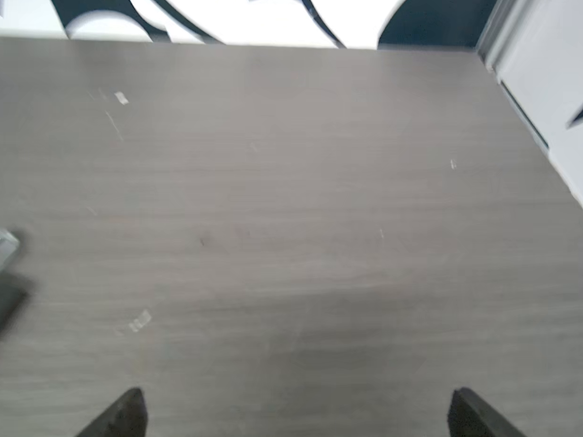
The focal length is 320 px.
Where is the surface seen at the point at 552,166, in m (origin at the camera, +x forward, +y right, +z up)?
(0.290, 0.244, 0.045)

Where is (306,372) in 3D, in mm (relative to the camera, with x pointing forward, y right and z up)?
(180, 8, -82)

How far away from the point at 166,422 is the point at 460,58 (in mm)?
460

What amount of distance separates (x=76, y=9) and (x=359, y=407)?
18.78 inches

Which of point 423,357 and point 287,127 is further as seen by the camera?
point 287,127

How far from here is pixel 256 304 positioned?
0.202 metres

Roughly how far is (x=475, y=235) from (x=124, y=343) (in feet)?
0.819

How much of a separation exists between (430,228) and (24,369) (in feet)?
0.880

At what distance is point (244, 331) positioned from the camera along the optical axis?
191 millimetres

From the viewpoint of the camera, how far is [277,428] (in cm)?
16.4

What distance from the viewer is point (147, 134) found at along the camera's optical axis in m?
0.286

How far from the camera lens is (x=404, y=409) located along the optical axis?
0.171 meters

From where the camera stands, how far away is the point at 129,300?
0.199 meters

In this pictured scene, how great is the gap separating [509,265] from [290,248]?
0.161 metres

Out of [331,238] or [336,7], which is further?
[336,7]

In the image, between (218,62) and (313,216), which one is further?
(218,62)

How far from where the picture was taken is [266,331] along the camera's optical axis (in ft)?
0.630

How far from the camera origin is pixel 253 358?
18.3 centimetres

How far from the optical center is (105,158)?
0.267 m

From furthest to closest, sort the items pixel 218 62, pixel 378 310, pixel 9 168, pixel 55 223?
pixel 218 62 → pixel 9 168 → pixel 55 223 → pixel 378 310

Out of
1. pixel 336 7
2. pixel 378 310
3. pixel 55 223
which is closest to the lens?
pixel 378 310

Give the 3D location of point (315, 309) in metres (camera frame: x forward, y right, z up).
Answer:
(0.202, 0.015, -0.054)

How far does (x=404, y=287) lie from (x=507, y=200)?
0.132 m
